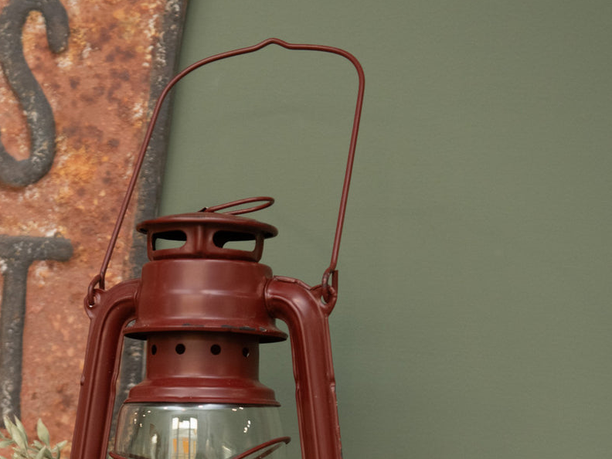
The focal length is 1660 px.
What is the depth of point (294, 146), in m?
0.953
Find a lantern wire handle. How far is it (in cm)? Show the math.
Pixel: (137, 167)
Edges: (89, 287), (362, 90)
Size in pixels = √((362 − 89)² + (287 − 90)²) = 337 px
Actual size ≈ 16.4 cm
Distance from the camera = focal length × actual size / size in pixels = 1660 × 16.4 / 337 = 80.8 cm
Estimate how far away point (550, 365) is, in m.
0.921
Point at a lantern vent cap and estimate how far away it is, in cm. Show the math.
Pixel: (205, 234)
Edges: (138, 230), (275, 232)
Size in pixels = √((275 − 138)² + (232 − 230)²) = 137 px
Actual size ≈ 6.7 cm
Distance from the camera = focal length × actual size / size in pixels = 1660 × 6.7 / 137 = 81.2 cm
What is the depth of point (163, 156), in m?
0.952
